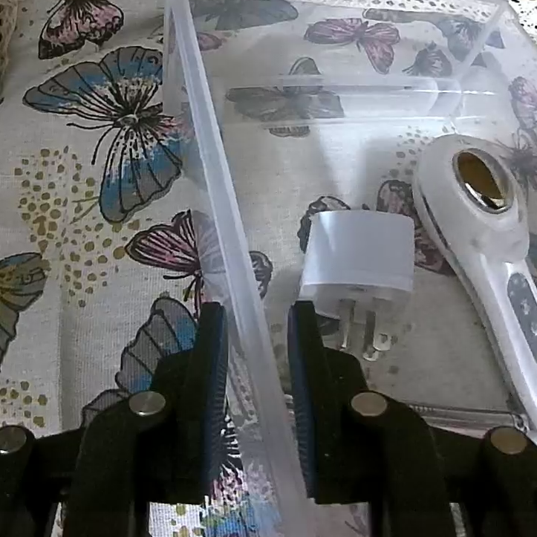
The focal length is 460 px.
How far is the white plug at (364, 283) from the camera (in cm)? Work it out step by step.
Actual size: about 3.5 cm
Edge pixels: (302, 276), (411, 290)
Size in pixels = sqrt((411 - 302)^2 + (290 - 276)^2) = 110 px
Distance from the camera = focal length * actual size / size in pixels = 460 * 3.5 / 110 = 14.6 cm
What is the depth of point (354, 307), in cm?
14.2
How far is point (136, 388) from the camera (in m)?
0.14
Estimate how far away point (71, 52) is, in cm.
21.4
